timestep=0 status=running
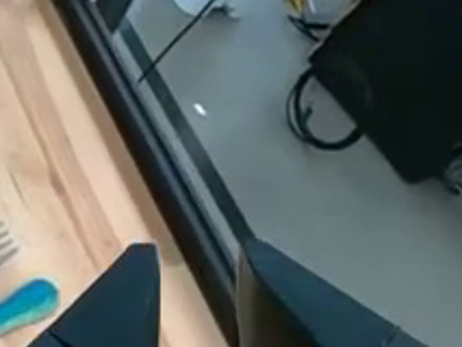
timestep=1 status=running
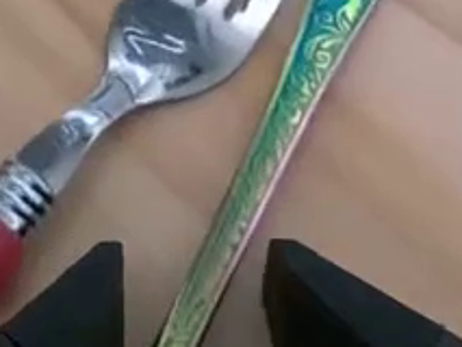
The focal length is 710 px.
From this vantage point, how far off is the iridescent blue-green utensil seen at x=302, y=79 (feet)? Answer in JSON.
{"estimate_ft": 0.4}
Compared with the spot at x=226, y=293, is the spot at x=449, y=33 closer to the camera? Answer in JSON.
{"estimate": false}
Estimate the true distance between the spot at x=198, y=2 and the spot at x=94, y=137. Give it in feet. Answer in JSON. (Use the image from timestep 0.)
{"estimate_ft": 6.7}
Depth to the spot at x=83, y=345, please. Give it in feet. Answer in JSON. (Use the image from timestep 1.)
{"estimate_ft": 0.2}
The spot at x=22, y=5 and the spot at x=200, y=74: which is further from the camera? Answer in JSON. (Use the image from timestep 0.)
{"estimate": "spot at x=200, y=74"}
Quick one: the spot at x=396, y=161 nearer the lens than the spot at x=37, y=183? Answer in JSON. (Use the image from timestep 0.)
{"estimate": false}
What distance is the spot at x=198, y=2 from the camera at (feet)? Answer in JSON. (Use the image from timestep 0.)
{"estimate_ft": 8.0}
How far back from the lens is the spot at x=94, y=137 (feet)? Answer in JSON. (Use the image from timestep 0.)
{"estimate_ft": 1.5}
